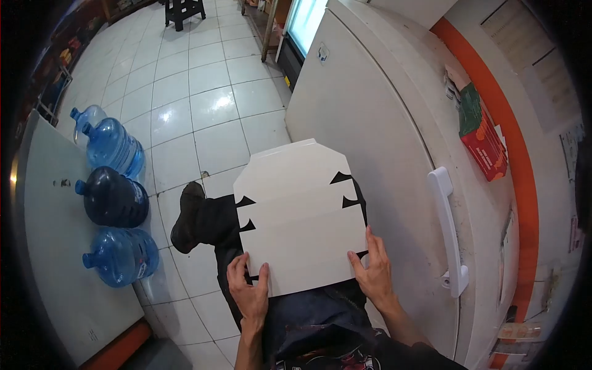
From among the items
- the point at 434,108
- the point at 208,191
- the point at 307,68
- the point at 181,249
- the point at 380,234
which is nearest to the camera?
the point at 434,108

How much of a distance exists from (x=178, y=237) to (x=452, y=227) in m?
0.638

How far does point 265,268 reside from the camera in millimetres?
382

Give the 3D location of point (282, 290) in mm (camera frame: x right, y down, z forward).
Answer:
(-41, 241, 387)

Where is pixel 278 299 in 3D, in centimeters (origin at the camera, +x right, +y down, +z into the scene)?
(-5.0, 26.1, 37.3)

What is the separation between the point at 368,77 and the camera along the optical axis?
40.0 cm

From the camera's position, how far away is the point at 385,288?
307 mm

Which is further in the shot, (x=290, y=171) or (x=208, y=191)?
(x=208, y=191)

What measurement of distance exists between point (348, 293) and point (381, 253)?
140mm

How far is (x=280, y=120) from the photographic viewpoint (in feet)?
3.631

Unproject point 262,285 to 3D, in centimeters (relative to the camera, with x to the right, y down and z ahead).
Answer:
(-7.9, 20.5, 34.5)

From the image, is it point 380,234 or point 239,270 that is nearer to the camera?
point 239,270

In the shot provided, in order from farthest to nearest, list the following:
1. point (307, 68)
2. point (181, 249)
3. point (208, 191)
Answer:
point (208, 191)
point (307, 68)
point (181, 249)

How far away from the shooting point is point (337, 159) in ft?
1.419

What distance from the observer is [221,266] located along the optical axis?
44.3cm

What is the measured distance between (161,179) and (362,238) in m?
1.054

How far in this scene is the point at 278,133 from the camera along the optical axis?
3.606ft

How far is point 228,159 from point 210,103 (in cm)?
42.6

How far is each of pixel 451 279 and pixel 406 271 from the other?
0.198 meters

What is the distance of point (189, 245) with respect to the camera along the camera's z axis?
0.434 m

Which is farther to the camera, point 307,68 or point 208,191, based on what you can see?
point 208,191

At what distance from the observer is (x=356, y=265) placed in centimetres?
35.9

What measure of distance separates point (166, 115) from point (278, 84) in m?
0.784
